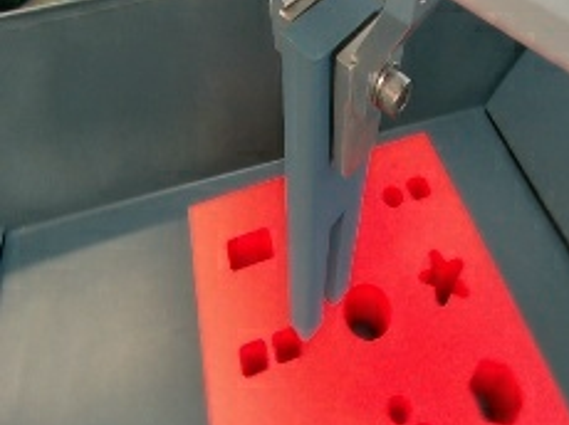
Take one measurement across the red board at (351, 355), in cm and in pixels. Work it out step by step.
True span: about 23.1 cm
Edge pixels: (209, 399), (516, 304)
Span in pixels = sqrt((516 - 209)^2 + (399 - 304)^2) = 321 px
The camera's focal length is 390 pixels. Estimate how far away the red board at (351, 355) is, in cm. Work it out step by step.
Depth = focal length * true span / span in pixels = 390 * 23.1 / 321 = 28.1 cm
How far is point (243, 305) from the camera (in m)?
0.294
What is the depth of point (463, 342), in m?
0.278
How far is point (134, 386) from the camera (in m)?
0.315
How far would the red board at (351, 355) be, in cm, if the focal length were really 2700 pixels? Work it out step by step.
Depth = focal length * true span / span in pixels = 2700 * 23.1 / 321 = 194.3 cm
